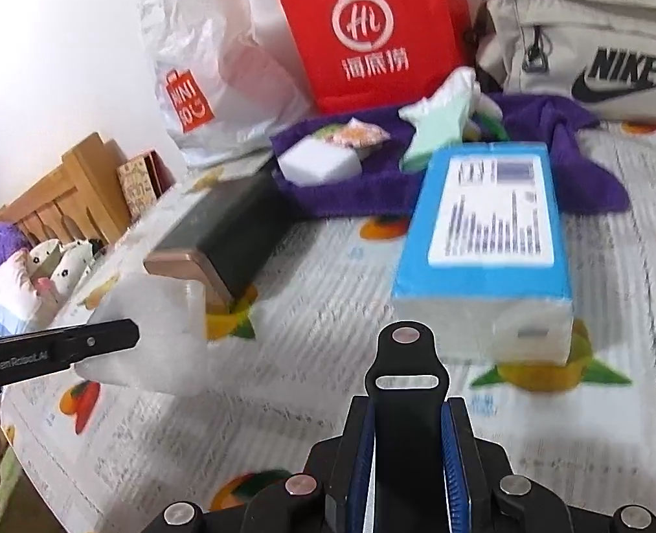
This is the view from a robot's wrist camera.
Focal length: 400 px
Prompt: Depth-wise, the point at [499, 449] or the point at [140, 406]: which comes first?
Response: point at [499, 449]

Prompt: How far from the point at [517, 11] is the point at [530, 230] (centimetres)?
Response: 37.1

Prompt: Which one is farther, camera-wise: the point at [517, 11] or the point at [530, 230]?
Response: point at [517, 11]

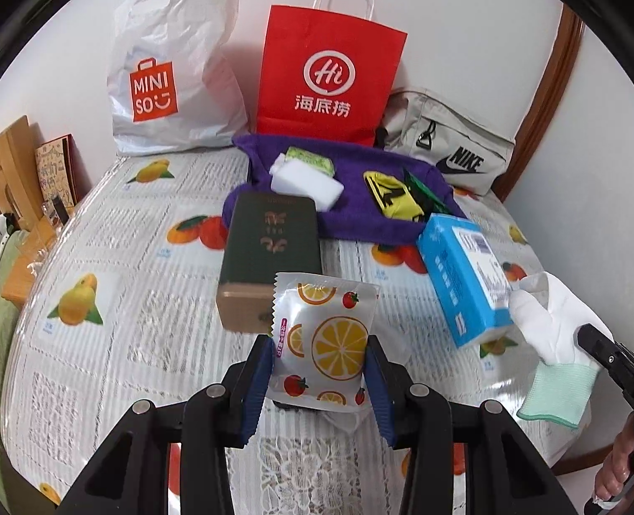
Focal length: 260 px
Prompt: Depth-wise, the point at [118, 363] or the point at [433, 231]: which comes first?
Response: point at [118, 363]

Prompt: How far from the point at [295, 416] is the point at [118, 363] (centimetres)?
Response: 16.2

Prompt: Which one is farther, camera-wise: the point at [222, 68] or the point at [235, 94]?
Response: point at [235, 94]

